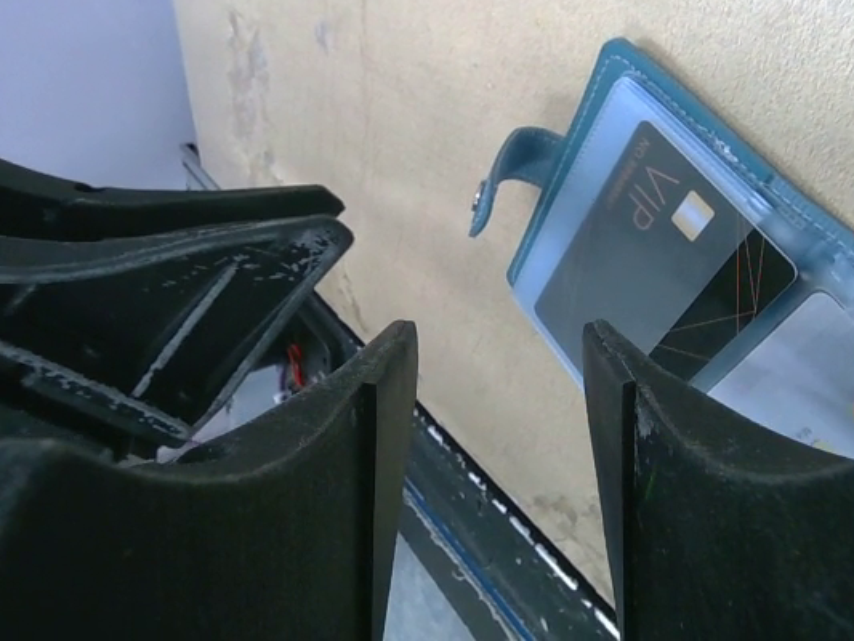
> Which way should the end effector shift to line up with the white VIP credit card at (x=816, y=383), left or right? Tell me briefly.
Easy: right.
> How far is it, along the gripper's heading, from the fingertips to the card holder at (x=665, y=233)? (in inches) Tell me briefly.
1.1 inches from the fingertips.
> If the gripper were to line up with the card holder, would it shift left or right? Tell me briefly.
Right.
